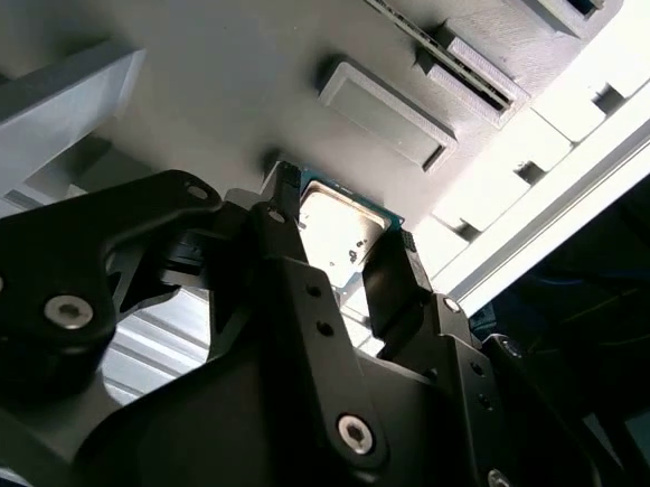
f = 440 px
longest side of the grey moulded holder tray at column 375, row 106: 57 mm
